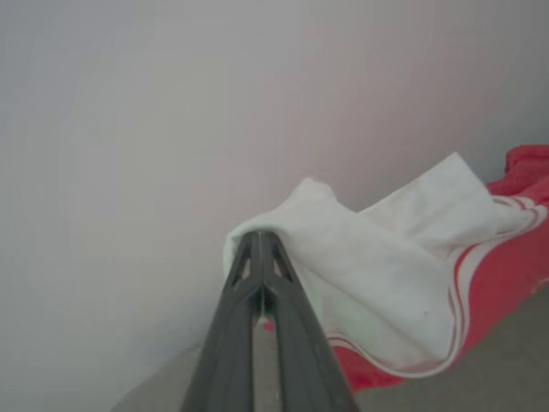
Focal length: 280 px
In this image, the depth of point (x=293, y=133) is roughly 32.8cm.
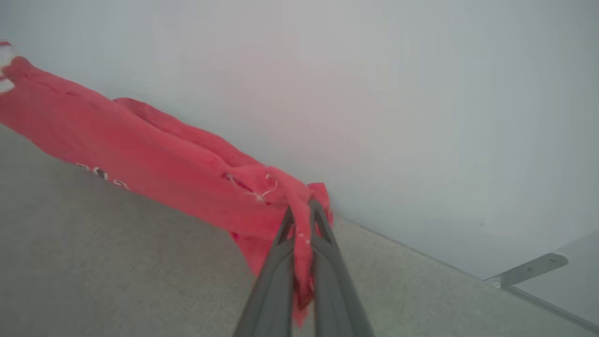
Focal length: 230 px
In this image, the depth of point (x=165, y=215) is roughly 26.5cm.
